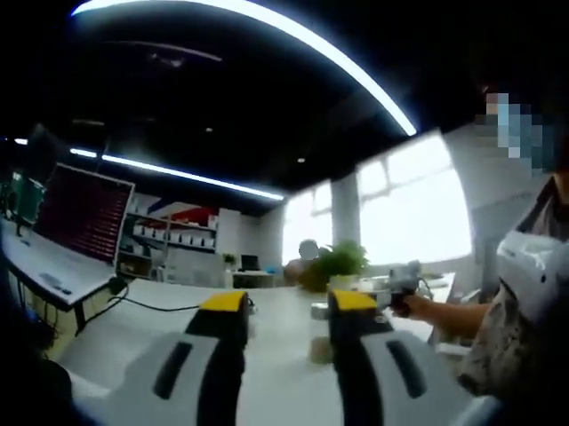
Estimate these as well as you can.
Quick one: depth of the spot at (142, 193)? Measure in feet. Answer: 13.9
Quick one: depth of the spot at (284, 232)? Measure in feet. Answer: 16.1
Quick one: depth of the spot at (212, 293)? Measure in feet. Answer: 3.0
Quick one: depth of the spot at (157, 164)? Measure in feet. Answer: 11.9
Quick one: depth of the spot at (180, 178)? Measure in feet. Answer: 14.7
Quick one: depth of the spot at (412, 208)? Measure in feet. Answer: 7.3
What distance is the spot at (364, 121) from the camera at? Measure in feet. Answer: 8.2
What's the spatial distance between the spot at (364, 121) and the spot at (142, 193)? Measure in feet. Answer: 19.3
